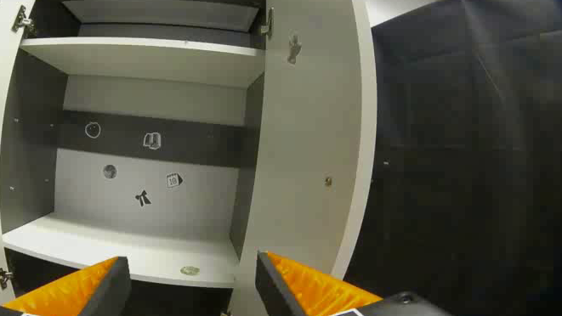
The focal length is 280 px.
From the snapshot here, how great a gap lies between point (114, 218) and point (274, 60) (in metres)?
0.605

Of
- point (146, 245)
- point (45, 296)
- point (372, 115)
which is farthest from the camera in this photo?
point (146, 245)

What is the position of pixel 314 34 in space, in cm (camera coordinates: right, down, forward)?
(4.3, -14.0, 25.7)

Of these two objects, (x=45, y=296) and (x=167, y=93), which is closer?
(x=45, y=296)

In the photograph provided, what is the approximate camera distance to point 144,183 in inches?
25.15

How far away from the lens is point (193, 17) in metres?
0.551

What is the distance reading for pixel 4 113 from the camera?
0.937ft

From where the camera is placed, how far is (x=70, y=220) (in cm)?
53.3

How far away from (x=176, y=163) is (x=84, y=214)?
1.029ft

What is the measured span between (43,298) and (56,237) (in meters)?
0.518

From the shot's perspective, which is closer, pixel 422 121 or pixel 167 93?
pixel 167 93

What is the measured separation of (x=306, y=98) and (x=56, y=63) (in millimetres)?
560

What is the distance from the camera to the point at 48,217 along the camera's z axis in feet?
1.617

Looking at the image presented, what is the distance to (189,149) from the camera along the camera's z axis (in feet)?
2.201

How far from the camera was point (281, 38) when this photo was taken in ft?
1.170

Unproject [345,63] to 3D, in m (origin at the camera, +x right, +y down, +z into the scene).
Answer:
(0.057, -0.082, 0.205)

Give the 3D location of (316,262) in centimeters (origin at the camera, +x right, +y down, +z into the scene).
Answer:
(3.6, 9.8, 21.4)

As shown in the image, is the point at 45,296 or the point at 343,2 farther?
the point at 343,2

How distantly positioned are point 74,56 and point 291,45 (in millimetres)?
431

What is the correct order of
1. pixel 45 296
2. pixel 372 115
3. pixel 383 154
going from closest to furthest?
pixel 45 296 < pixel 372 115 < pixel 383 154

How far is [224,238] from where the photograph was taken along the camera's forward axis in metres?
0.688

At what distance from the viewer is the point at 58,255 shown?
34.7 cm

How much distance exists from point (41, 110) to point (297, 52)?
0.569 meters
